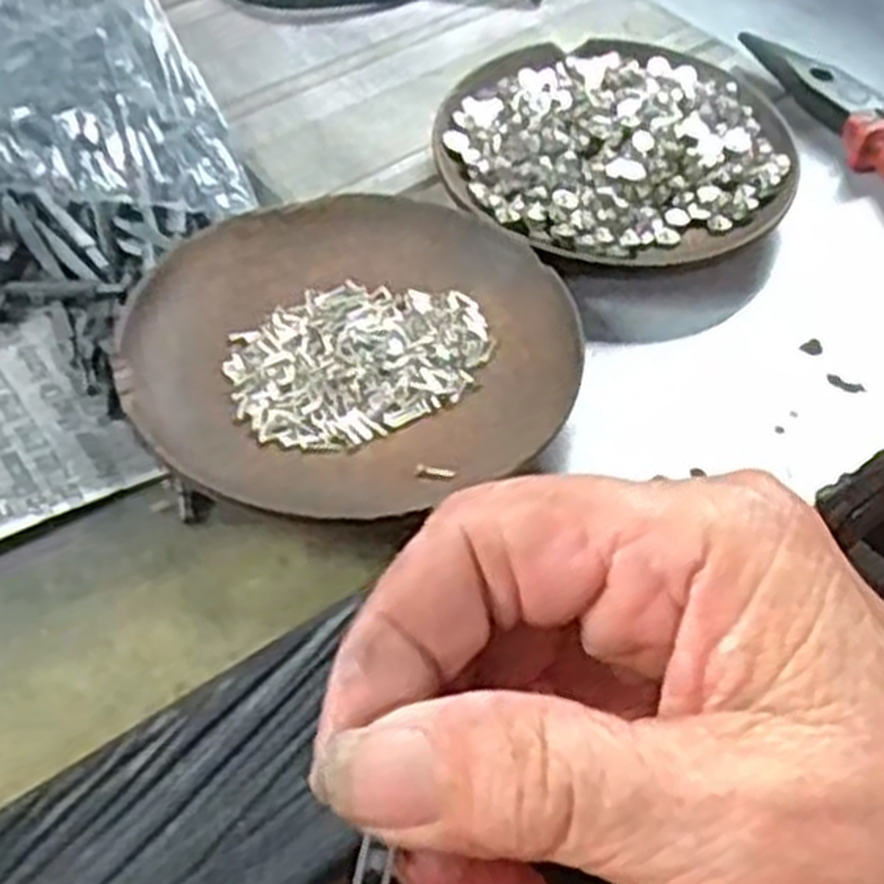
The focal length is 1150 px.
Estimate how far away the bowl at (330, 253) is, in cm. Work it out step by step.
Opposite edges: (111, 357), (584, 357)
Real size: about 12.4 cm
Size in the image = 584 - 111 = 473 px
Depth = focal length * real size / size in the image = 1150 * 12.4 / 473 = 30.1 cm
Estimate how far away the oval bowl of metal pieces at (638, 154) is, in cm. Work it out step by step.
Opposite edges: (431, 135), (800, 170)
Real size: about 11.9 cm
Size in the image = sqrt((800 - 431)^2 + (170 - 135)^2) = 371 px
Depth = focal length * real size / size in the image = 1150 * 11.9 / 371 = 36.9 cm
